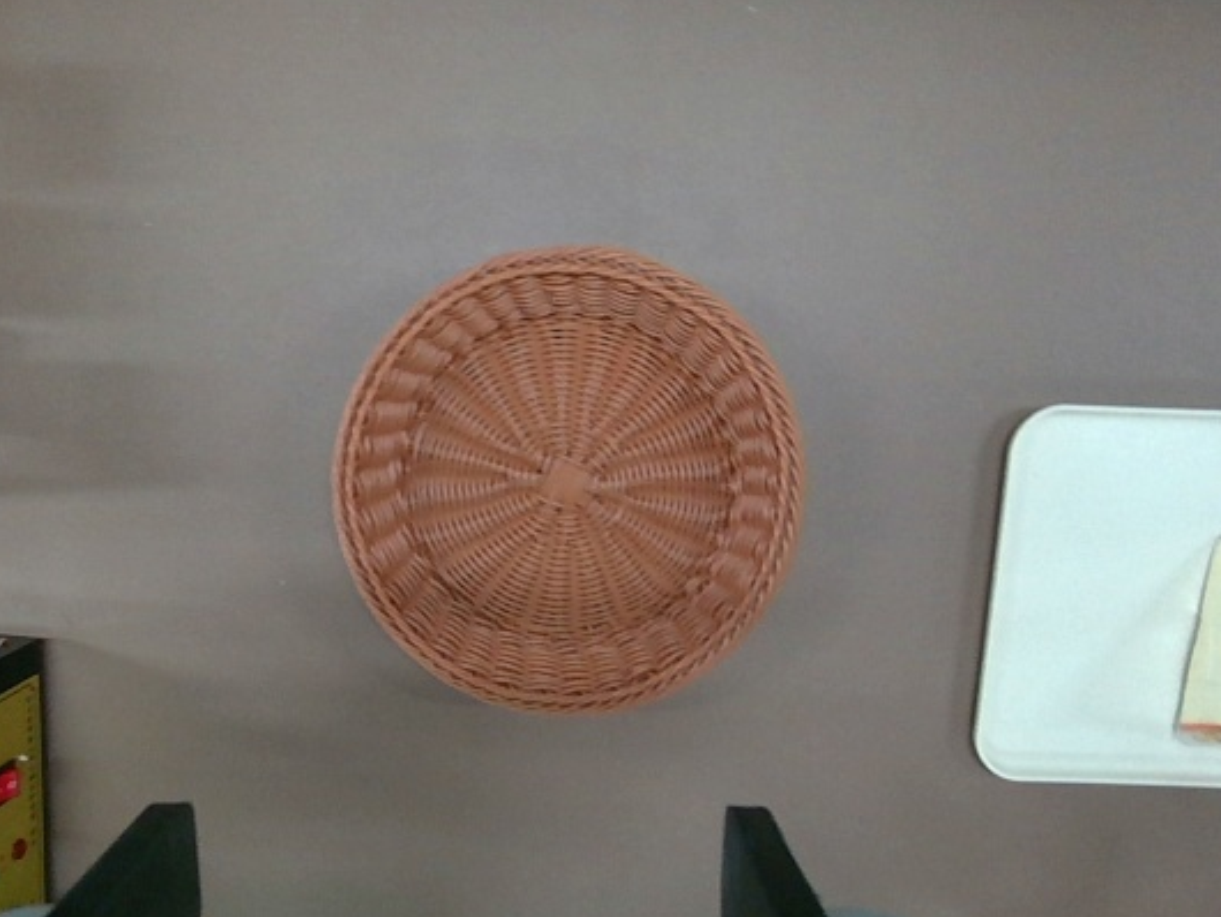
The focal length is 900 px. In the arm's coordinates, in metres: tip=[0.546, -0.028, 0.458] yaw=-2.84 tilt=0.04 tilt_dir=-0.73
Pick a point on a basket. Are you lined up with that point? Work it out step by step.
Basket: pixel (570, 480)
Spot straight below the gripper: (527, 526)
Offset right in the image ≈ 0.028 m
Offset up in the image ≈ 0.031 m
Image right, in the arm's axes = (cos(yaw), sin(yaw)) = (cos(-2.84), sin(-2.84)) = (-0.955, -0.297)
Image up, in the arm's axes = (-sin(yaw), cos(yaw)) = (0.297, -0.955)
Move = offset right × image right + offset up × image up = 0.028 × (-0.955, -0.297) + 0.031 × (0.297, -0.955) = (-0.018, -0.038) m
Target = tip + move = (0.546, -0.028) + (-0.018, -0.038) = (0.528, -0.066) m
Length of the move = √((-0.018)² + (-0.038)²) = 0.042 m
Lined up (within 0.02 m)? 0.042 ≥ 0.02, so no
